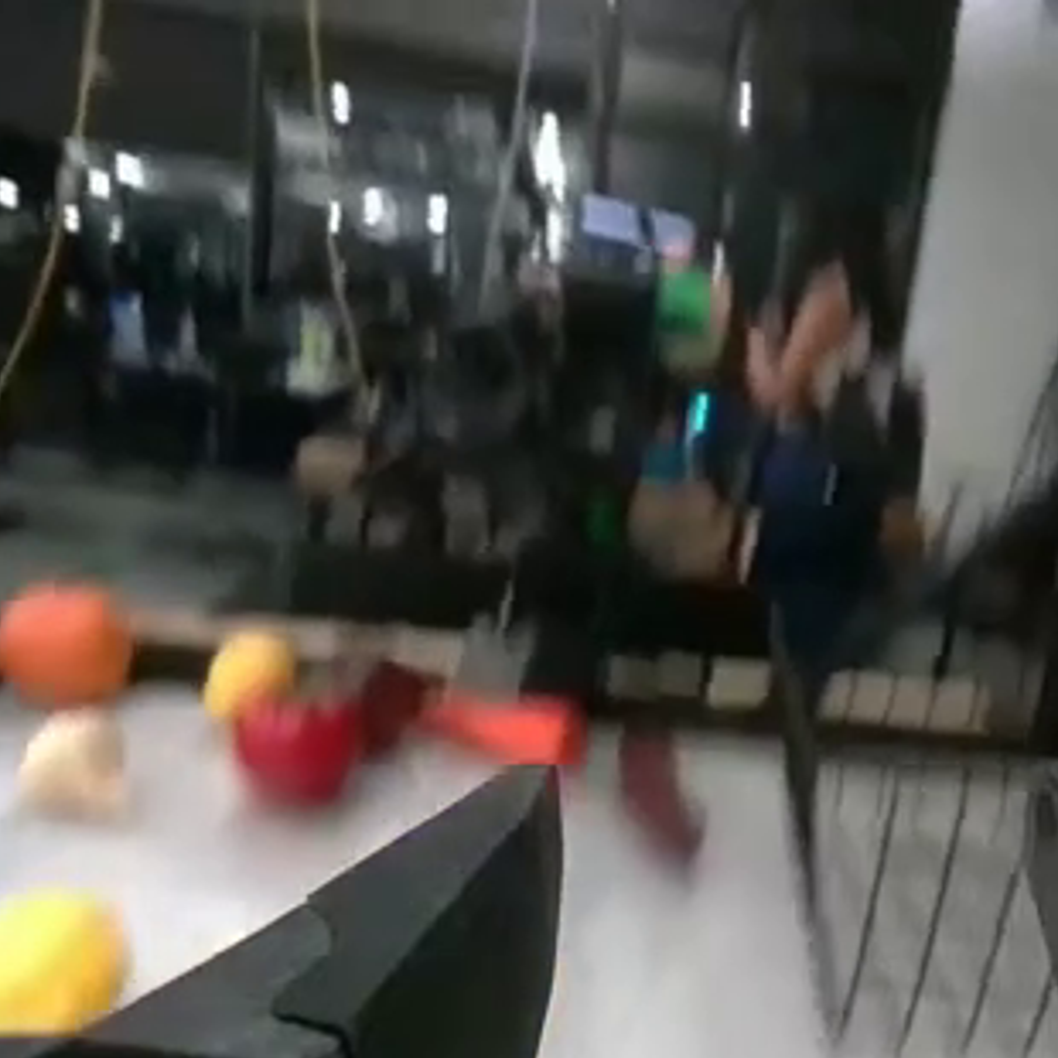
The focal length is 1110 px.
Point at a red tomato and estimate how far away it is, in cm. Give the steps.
Pixel: (298, 738)
Opposite edges: (237, 752), (360, 752)
Size in the image = 360 - 237 = 123 px
Physical size ≈ 6.3 cm
Distance = focal length * physical size / size in the image = 1110 * 6.3 / 123 = 56.9 cm
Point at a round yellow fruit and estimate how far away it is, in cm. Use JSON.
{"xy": [42, 960], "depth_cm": 36.4}
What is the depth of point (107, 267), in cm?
430.9
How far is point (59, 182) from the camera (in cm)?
424.4
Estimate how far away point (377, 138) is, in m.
4.394
